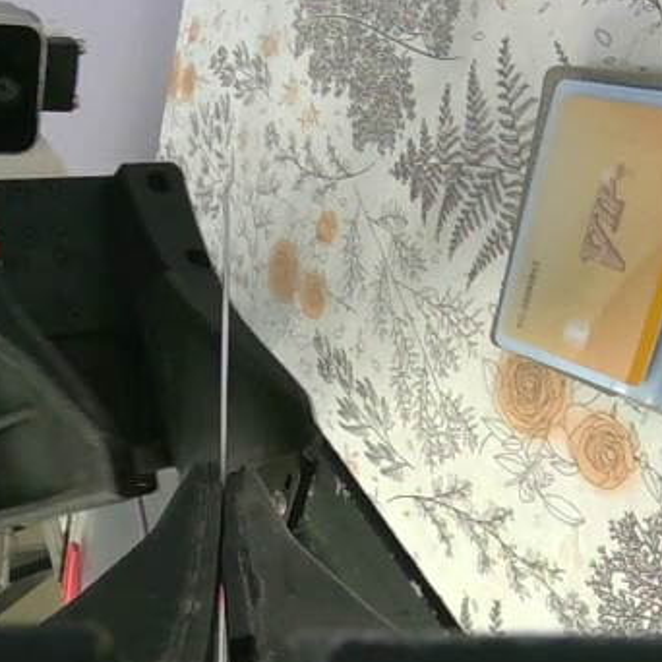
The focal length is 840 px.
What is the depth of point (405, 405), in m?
0.403
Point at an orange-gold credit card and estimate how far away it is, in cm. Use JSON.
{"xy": [630, 153], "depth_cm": 26.2}
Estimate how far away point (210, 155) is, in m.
0.610
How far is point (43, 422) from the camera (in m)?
0.185
